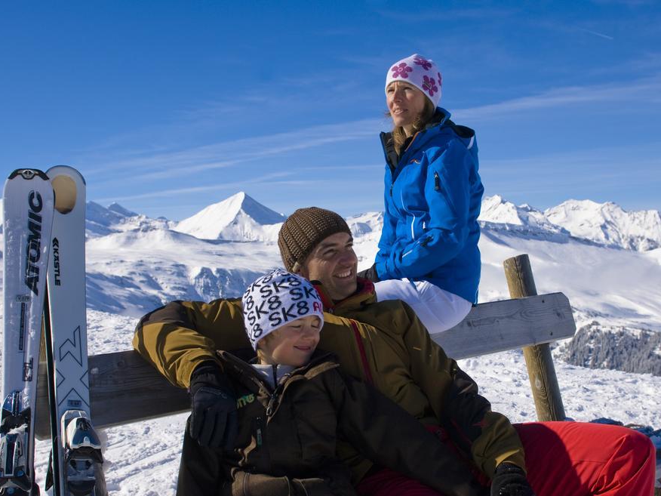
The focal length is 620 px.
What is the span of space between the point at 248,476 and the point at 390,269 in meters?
1.59

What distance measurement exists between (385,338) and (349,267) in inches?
14.6

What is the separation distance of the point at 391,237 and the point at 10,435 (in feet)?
7.15

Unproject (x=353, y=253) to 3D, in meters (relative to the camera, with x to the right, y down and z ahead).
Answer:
(0.10, 0.02, 2.71)

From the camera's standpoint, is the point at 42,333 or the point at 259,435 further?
the point at 42,333

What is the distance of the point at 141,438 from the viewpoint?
17.0ft

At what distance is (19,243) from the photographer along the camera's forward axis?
2.52 meters

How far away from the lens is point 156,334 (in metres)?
2.40

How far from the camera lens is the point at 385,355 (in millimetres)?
2456

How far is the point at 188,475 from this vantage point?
2.08m

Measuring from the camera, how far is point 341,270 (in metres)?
2.70

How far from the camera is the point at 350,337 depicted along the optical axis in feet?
8.09

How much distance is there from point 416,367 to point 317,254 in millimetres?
652

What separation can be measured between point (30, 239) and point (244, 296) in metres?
0.92

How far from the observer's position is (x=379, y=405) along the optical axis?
88.0 inches

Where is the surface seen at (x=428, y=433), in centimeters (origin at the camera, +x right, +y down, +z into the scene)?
(36, 67, 224)

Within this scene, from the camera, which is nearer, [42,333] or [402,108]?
[42,333]

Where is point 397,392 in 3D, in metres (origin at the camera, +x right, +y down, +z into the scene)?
(0.26, 0.57, 2.43)

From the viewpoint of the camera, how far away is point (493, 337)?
3.90 meters

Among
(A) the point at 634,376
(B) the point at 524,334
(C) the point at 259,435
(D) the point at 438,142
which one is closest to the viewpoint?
(C) the point at 259,435

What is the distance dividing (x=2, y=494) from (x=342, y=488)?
3.70 ft

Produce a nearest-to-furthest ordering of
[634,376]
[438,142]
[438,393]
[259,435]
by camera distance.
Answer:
[259,435], [438,393], [438,142], [634,376]

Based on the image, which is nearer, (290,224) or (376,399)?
(376,399)
